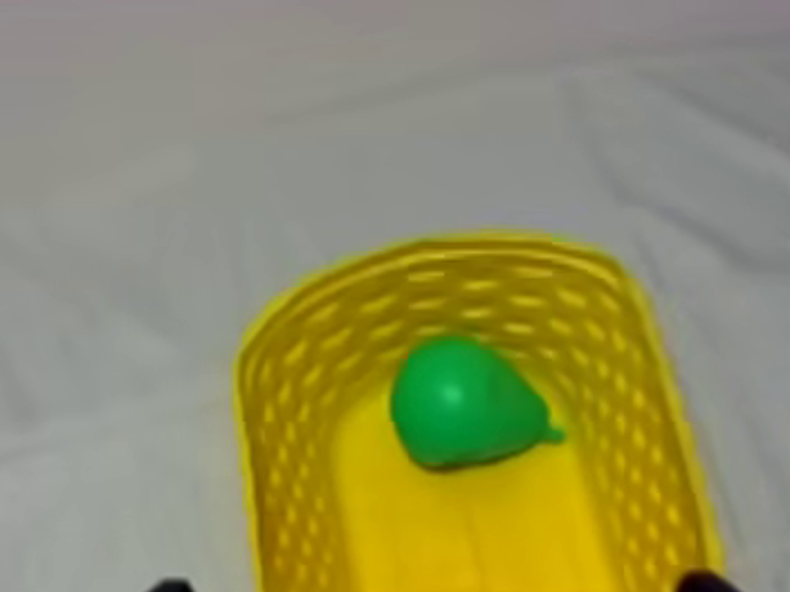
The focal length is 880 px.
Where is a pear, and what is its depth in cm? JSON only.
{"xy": [467, 409], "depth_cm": 40.3}
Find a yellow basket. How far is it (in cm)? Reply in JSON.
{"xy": [467, 586], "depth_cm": 41.6}
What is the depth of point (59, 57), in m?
0.46
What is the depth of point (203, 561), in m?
0.43
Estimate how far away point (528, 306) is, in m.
0.41
